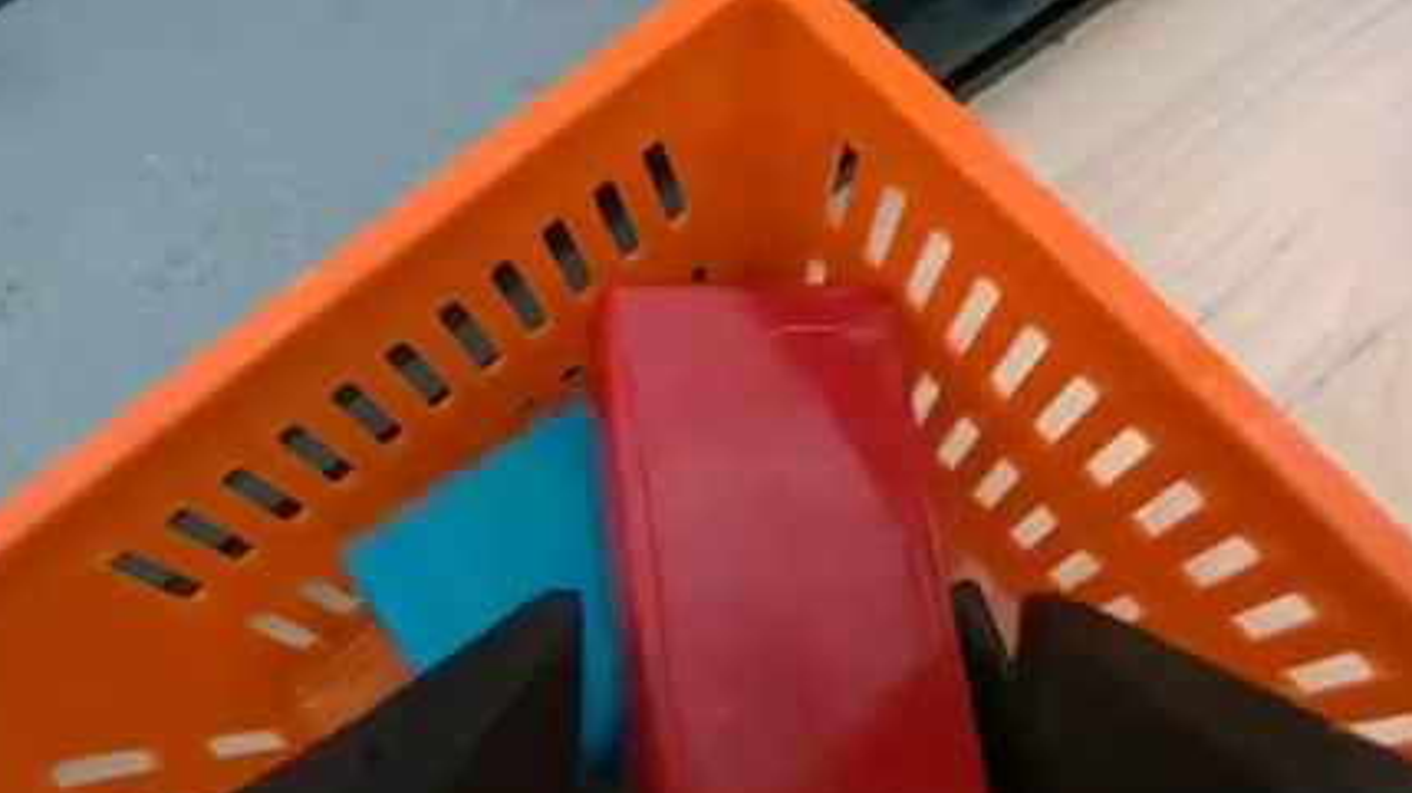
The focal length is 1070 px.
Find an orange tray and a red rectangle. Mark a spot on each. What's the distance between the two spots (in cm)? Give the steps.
Orange tray: pixel (235, 501), depth ≈ 11.0 cm
Red rectangle: pixel (775, 580), depth ≈ 10.5 cm
Offset across the image ≈ 5.6 cm
Depth offset = 11.0 - 10.5 = 0.5 cm
Total distance = sqrt(offset across the image^2 + depth offset^2) = sqrt(5.6^2 + 0.5^2) = 5.6 cm
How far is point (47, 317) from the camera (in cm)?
113.9
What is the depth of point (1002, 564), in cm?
14.0
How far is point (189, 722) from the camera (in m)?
0.123
